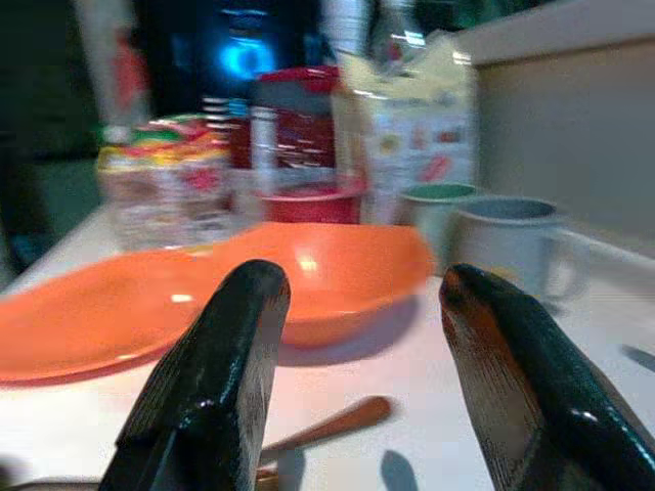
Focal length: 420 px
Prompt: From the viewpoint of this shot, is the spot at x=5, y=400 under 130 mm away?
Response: No.

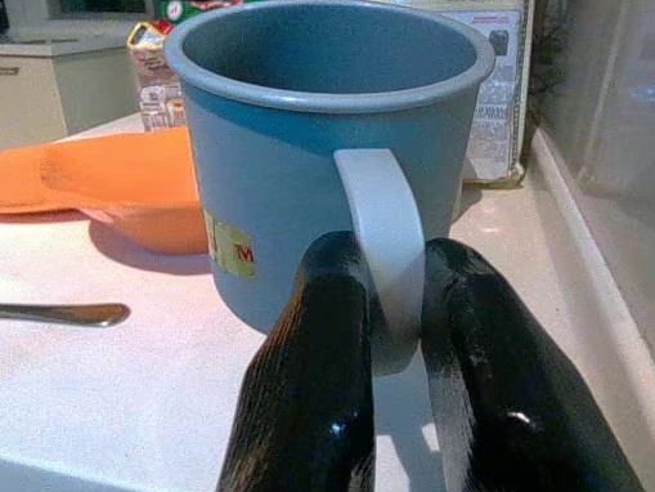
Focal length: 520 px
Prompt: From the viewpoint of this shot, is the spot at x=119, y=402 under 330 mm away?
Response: Yes.

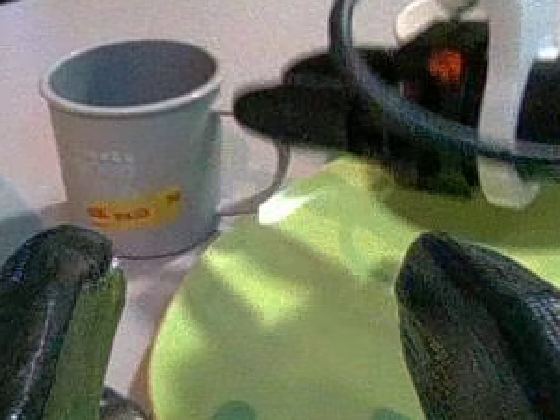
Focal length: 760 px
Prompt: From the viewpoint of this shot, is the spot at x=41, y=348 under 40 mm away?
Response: No.

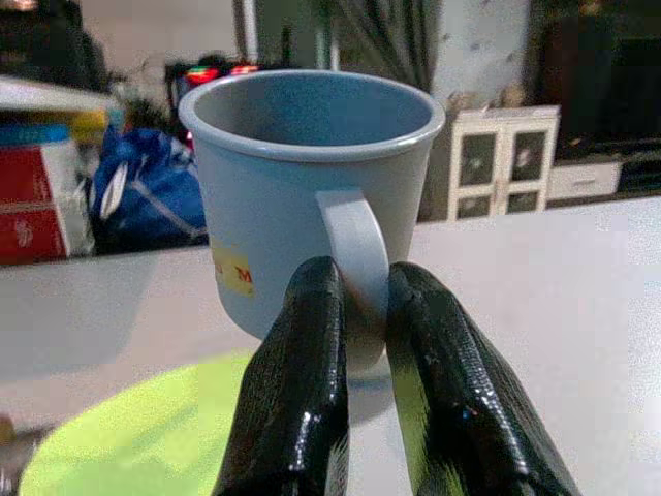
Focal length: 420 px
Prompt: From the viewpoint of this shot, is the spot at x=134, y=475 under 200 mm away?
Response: No.

